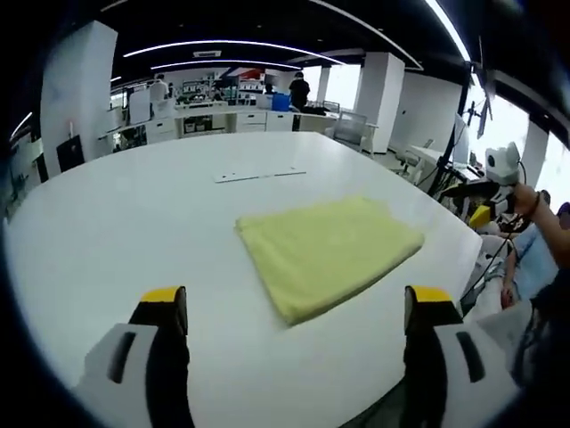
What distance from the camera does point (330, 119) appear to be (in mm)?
3176

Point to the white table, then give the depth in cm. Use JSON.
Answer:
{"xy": [134, 223], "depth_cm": 30.5}

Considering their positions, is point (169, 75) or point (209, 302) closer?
point (209, 302)

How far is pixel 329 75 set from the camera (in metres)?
5.198

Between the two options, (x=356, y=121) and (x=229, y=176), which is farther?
(x=356, y=121)

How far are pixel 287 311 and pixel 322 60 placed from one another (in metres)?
7.487

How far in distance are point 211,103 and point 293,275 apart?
4962 millimetres

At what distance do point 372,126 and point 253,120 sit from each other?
2.441 meters

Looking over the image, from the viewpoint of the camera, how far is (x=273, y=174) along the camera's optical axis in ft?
1.870

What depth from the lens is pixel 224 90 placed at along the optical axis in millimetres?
4841

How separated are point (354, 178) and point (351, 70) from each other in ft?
19.708

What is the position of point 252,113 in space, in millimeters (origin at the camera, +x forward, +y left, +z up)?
(2167, 526, 1238)

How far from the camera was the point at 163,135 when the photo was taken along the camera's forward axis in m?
1.697

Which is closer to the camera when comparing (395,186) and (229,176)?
(229,176)

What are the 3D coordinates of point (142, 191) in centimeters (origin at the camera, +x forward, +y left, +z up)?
(41.0, 43.0, 5.3)

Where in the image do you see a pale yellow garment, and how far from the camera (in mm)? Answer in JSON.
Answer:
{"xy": [325, 251], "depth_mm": 328}

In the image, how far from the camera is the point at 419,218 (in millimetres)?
473

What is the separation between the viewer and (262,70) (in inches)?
218.61

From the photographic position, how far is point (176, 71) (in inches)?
171.79
